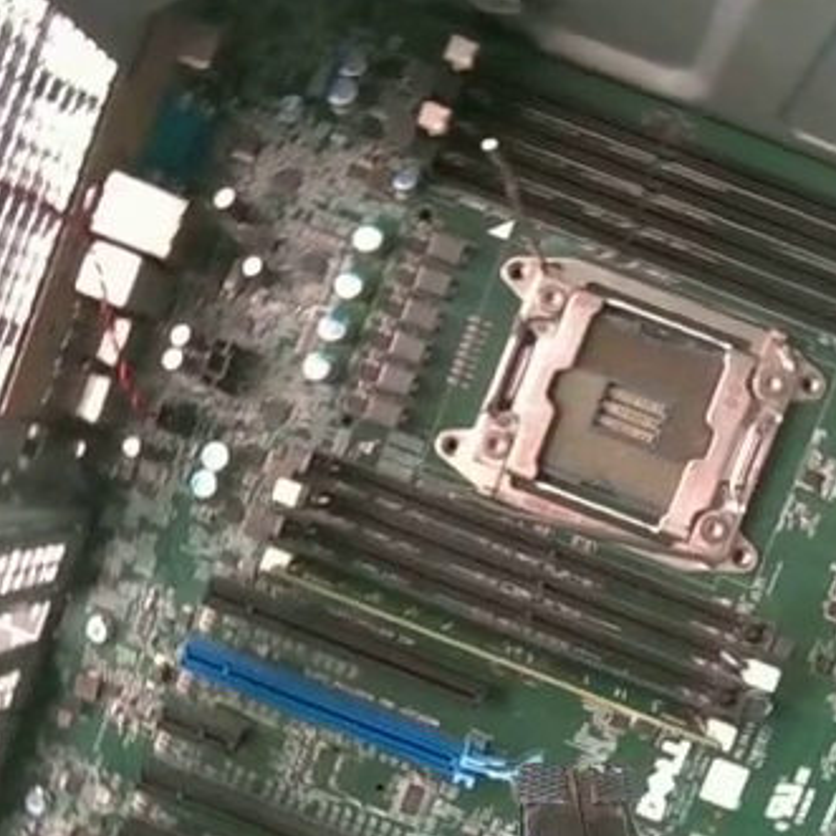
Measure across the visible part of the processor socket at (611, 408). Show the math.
Real span ≈ 8.6 cm
Edge pixels: (500, 366), (765, 466)
Span in pixels = √((765 − 500)² + (466 − 366)²) = 283 px
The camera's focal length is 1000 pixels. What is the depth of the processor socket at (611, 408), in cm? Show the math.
Depth = focal length × real span / span in pixels = 1000 × 8.6 / 283 = 30.4 cm
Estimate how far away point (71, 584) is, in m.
0.314
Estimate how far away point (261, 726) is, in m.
0.315
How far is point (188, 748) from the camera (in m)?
0.315
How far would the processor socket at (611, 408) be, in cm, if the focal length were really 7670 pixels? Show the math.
Depth = focal length × real span / span in pixels = 7670 × 8.6 / 283 = 233.1 cm
